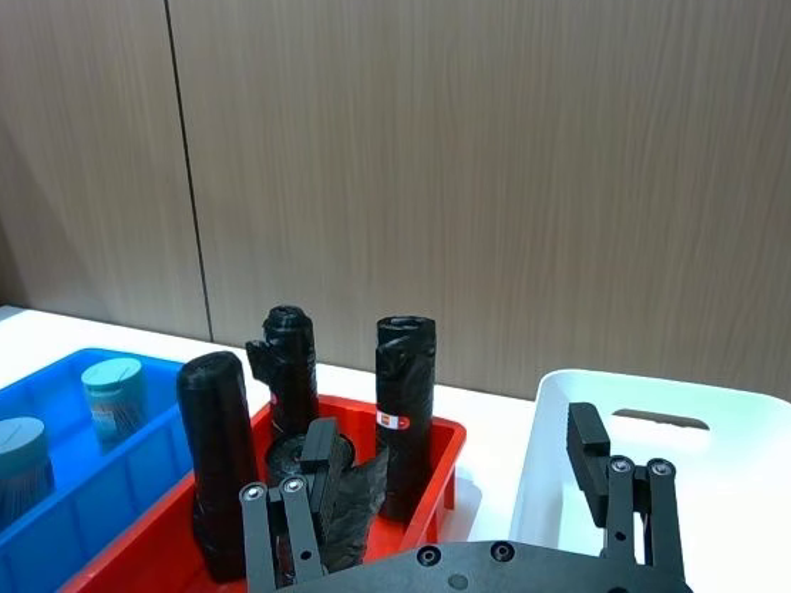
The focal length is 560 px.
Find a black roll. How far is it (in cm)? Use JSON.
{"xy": [407, 343], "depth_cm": 41.3}
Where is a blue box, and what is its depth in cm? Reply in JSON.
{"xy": [104, 487], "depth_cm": 41.4}
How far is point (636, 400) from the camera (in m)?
0.45
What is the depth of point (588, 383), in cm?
45.5
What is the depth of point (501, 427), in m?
0.58
